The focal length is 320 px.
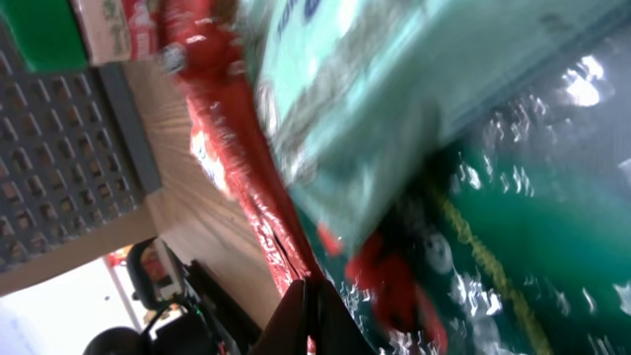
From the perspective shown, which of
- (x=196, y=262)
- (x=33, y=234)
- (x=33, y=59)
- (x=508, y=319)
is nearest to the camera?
(x=508, y=319)

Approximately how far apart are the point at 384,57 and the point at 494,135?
35 mm

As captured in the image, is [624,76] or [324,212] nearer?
[624,76]

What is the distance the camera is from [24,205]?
395 millimetres

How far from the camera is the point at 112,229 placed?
31.14 inches

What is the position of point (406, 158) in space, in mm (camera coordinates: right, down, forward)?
(20, -4, 70)

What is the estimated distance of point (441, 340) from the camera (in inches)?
3.84

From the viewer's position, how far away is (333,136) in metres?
0.06

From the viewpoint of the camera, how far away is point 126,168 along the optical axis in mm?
461

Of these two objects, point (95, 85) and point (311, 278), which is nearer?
point (311, 278)

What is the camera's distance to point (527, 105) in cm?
6.2

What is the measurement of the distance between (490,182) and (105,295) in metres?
2.32

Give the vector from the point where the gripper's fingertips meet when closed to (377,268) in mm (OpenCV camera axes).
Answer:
(20, -7, 3)

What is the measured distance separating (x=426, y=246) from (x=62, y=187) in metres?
0.48

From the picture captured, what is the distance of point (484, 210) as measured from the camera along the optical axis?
7.6cm

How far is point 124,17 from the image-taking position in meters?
0.14

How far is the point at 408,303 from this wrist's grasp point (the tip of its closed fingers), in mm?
31

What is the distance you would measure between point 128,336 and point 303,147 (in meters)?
0.40

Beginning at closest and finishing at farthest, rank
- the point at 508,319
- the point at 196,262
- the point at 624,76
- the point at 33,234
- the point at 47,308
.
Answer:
the point at 624,76, the point at 508,319, the point at 33,234, the point at 196,262, the point at 47,308

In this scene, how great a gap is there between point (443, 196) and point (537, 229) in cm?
2.2

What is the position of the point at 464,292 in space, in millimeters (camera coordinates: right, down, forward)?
(42, 32, 87)

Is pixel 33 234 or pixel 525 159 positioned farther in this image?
pixel 33 234

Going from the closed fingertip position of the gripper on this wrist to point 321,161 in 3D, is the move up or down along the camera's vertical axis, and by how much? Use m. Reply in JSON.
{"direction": "up", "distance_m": 0.038}

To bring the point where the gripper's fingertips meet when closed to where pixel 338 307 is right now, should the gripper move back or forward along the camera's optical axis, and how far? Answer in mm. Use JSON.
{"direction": "back", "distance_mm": 22}

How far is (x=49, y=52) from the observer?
0.449ft

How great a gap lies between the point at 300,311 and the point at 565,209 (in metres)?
0.06

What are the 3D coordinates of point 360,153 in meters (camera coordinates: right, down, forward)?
(0.010, -0.005, 0.067)
